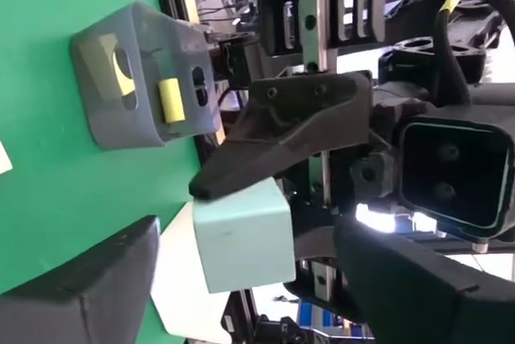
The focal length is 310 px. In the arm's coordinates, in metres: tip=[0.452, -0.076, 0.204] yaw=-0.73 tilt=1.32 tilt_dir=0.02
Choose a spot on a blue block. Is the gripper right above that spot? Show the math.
Blue block: at (242, 222)
Going straight down, the gripper lands at: (244, 232)
Error right in the picture ≈ -0.006 m
Error up in the picture ≈ 0.002 m
Picture right, in the arm's axes = (cos(yaw), sin(yaw)) = (cos(-0.73), sin(-0.73)) = (0.745, -0.667)
Picture up, in the arm's axes = (-sin(yaw), cos(yaw)) = (0.667, 0.745)
Move = error right * picture right + error up * picture up = -0.006 * (0.745, -0.667) + 0.002 * (0.667, 0.745) = (-0.003, 0.005) m
Target = tip + move = (0.452, -0.076) + (-0.003, 0.005) = (0.449, -0.071) m
Distance to move = sqrt((-0.003)^2 + 0.005^2) = 0.006 m
Lined up (within 0.02 m)? 0.006 < 0.02, so yes
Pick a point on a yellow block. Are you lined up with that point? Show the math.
Yellow block: at (168, 85)
Going straight down, the gripper lands at: (244, 232)
Error right in the picture ≈ 0.223 m, after correcting for the viewing angle (in raw pixels, the point is left of the landing spot)
Error up in the picture ≈ 0.264 m
Picture right, in the arm's axes = (cos(yaw), sin(yaw)) = (cos(-0.73), sin(-0.73)) = (0.745, -0.667)
Picture up, in the arm's axes = (-sin(yaw), cos(yaw)) = (0.667, 0.745)
Move = error right * picture right + error up * picture up = 0.223 * (0.745, -0.667) + 0.264 * (0.667, 0.745) = (0.342, 0.048) m
Target = tip + move = (0.452, -0.076) + (0.342, 0.048) = (0.794, -0.028) m
Distance to move = sqrt(0.342^2 + 0.048^2) = 0.345 m
Lined up (within 0.02 m)? 0.345 >= 0.02, so no
